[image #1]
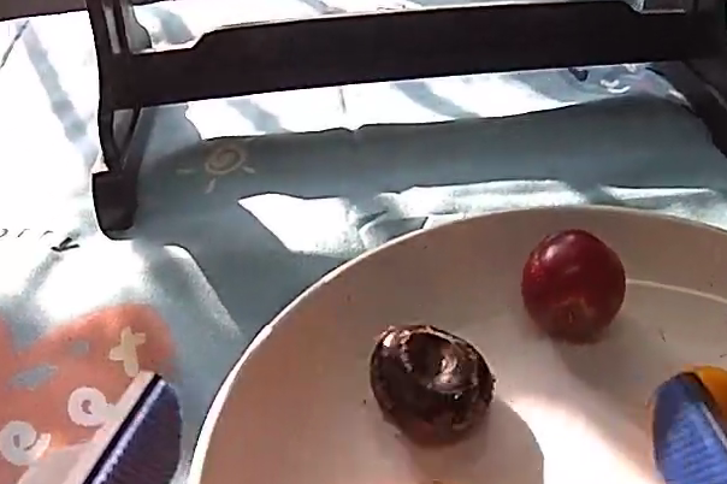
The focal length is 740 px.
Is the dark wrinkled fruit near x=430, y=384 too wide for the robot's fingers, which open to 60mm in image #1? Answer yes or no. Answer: no
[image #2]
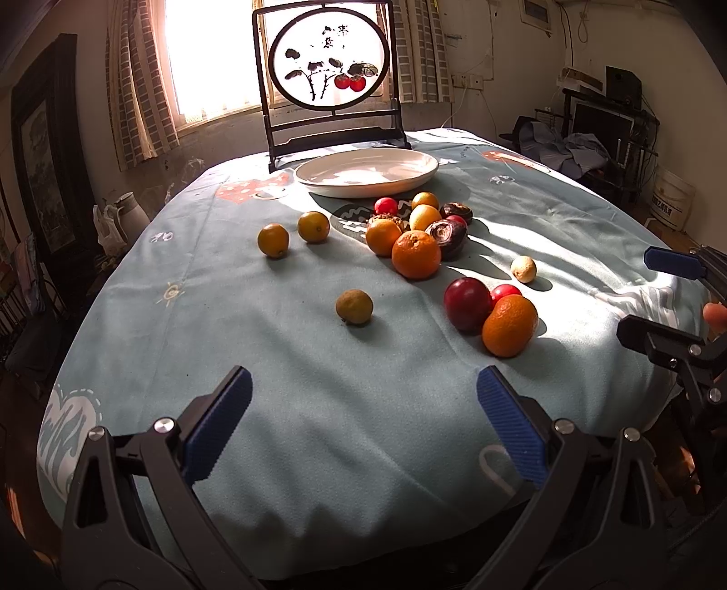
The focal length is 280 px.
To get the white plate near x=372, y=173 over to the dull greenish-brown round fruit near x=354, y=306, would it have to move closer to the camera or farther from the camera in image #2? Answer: closer
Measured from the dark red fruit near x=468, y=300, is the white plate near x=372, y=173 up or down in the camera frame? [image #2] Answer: up
